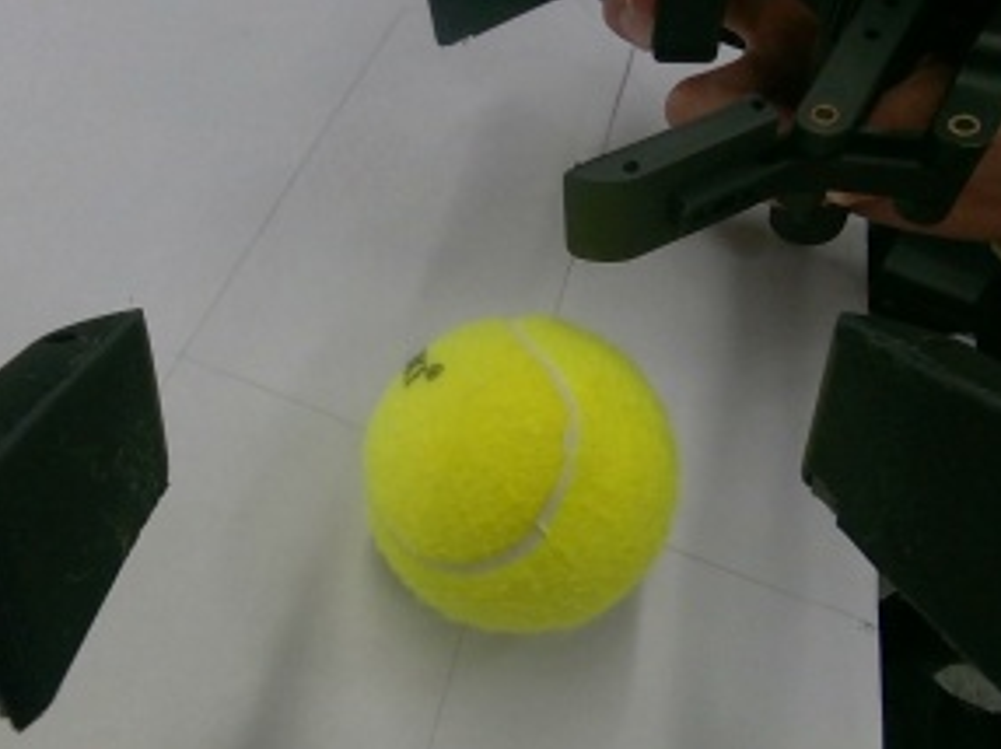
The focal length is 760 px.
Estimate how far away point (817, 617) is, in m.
0.20
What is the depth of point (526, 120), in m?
0.29
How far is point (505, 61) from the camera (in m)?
0.31
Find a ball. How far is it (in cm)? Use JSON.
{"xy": [519, 470], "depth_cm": 13.5}
